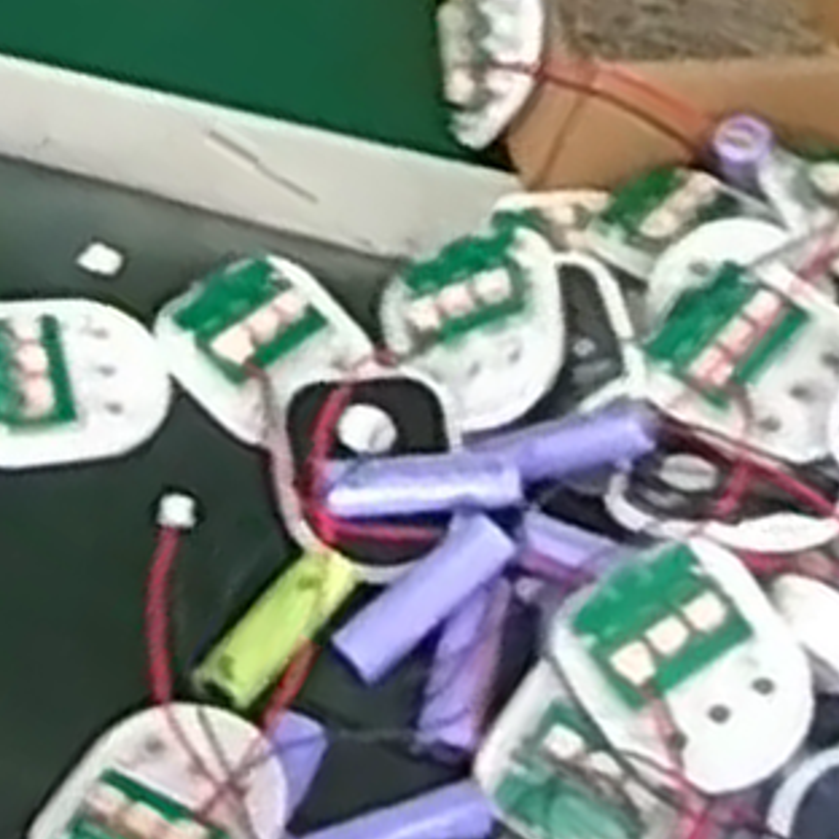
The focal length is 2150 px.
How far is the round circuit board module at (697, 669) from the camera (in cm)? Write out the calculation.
Endpoints: (611, 565), (766, 782)
Real size ≈ 6.3 cm
Size in pixels = √((766 - 611)² + (782 - 565)²) = 267 px
Distance = focal length · real size / size in pixels = 2150 · 6.3 / 267 = 50.7 cm
